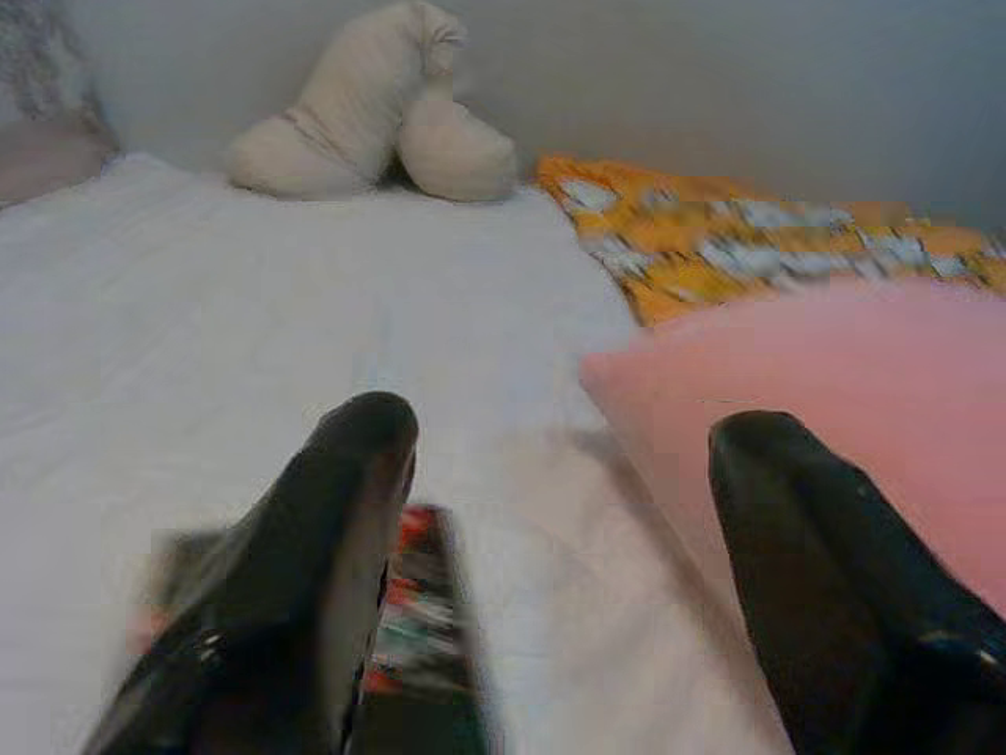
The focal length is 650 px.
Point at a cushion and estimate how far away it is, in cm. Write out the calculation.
Pixel: (330, 145)
Edge pixels: (315, 72), (393, 147)
Span in pixels = √((393 − 315)² + (147 − 72)²) = 108 px
Physical span ≈ 16.6 cm
Depth = focal length × physical span ÷ span in pixels = 650 × 16.6 ÷ 108 = 99.9 cm
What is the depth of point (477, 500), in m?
0.388
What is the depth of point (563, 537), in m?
0.367
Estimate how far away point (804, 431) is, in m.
0.094
